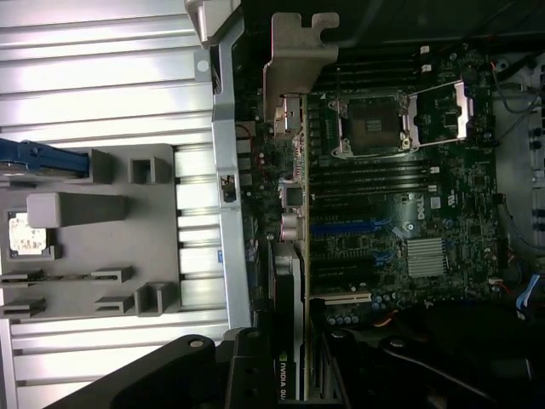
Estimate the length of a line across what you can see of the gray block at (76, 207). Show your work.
Real size ≈ 2.8 cm
Edges: (76, 193), (76, 225)
Size in the image = 225 − 193 = 32 px
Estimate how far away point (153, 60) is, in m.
0.408
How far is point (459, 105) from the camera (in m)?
0.341
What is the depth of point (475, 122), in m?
0.392
